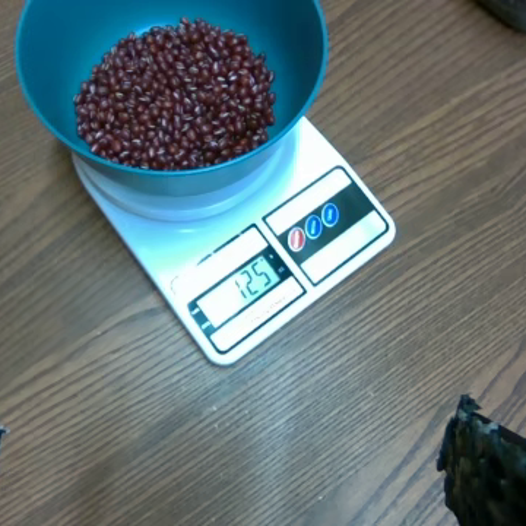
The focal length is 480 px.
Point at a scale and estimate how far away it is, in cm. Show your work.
Pixel: (244, 249)
Edges: (144, 267), (323, 139)
Size in pixels = √((323 - 144)² + (267 - 139)²) = 220 px
True size ≈ 15.0 cm
Distance from the camera = focal length × true size / size in pixels = 480 × 15.0 / 220 = 32.7 cm
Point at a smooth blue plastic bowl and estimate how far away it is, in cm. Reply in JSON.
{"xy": [69, 28], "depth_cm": 28.6}
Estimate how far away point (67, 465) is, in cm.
27.9
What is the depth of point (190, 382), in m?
0.296
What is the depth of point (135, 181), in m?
0.254
